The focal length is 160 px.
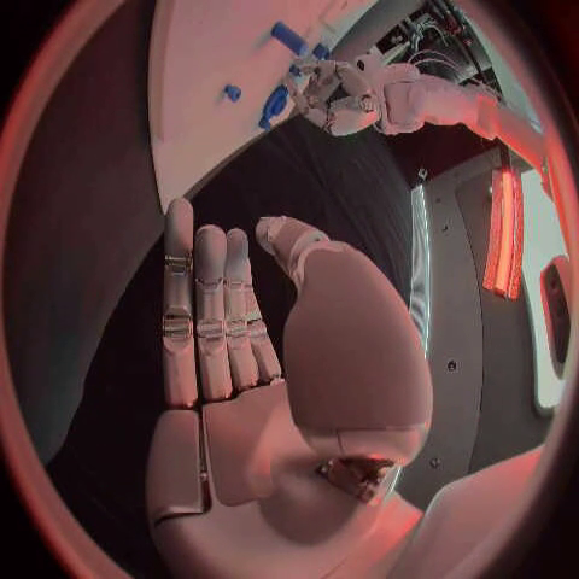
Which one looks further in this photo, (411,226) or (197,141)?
(411,226)

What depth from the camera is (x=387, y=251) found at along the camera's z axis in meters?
1.349

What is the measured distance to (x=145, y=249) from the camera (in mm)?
197

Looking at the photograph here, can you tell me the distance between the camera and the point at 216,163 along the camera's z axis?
0.238 meters

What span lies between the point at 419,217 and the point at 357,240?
1859 mm

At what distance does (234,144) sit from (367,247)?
3.678 ft

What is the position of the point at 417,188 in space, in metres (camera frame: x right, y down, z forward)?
(2.267, -1.376, 2.034)

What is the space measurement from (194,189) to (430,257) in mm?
2411

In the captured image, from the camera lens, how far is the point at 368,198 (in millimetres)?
1183

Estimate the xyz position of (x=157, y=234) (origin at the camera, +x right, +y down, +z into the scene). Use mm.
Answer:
(-208, -70, 208)

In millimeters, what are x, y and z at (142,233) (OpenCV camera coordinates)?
(-202, -63, 171)

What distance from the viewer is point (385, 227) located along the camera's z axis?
1351 mm

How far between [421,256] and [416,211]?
733 mm

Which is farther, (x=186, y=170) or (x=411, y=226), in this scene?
(x=411, y=226)

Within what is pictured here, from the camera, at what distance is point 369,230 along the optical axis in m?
1.159

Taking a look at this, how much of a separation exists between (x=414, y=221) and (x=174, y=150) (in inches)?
112.99

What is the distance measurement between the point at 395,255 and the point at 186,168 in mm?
1811

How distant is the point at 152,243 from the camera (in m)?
0.209

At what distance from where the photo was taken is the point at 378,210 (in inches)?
50.37

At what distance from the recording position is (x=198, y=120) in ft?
0.401
